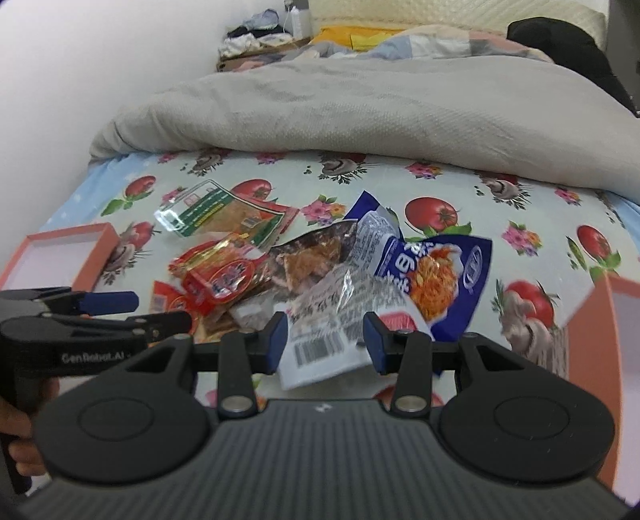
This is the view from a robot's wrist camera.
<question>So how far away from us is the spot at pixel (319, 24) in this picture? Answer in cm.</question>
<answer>The camera is 142.2 cm from the spot at pixel (319, 24).</answer>
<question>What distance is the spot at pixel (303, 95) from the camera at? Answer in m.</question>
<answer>0.483 m, roughly.</answer>
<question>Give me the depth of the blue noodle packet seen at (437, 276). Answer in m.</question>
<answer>Maybe 0.238 m.</answer>
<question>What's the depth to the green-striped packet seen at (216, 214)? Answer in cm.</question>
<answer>Roughly 37.0 cm from the viewpoint.</answer>
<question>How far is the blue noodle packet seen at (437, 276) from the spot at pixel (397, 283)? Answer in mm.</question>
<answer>About 34 mm apart.</answer>
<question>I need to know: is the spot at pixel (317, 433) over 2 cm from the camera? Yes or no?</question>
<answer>yes</answer>
